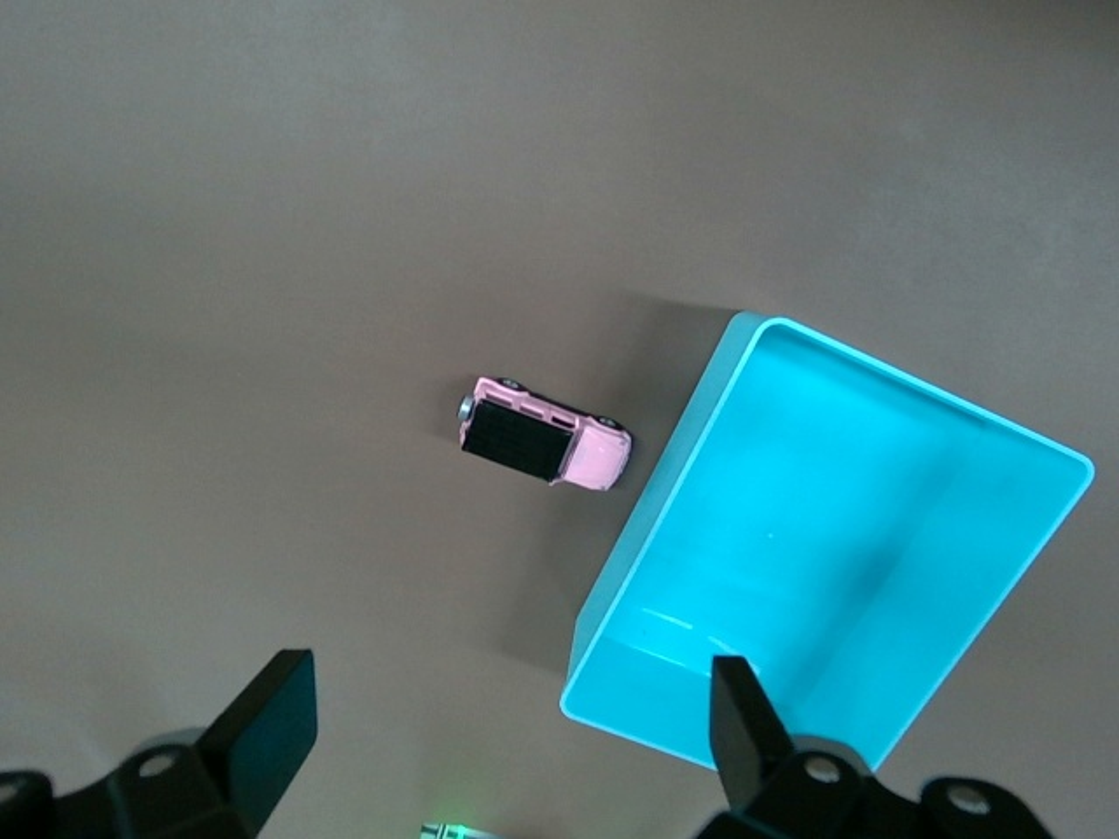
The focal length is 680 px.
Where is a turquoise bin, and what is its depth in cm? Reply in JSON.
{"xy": [836, 520], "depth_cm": 54.2}
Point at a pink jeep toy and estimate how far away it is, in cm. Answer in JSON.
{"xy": [518, 429], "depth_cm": 48.1}
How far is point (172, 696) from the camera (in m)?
0.62
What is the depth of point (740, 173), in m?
0.47
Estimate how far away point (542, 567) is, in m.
0.57
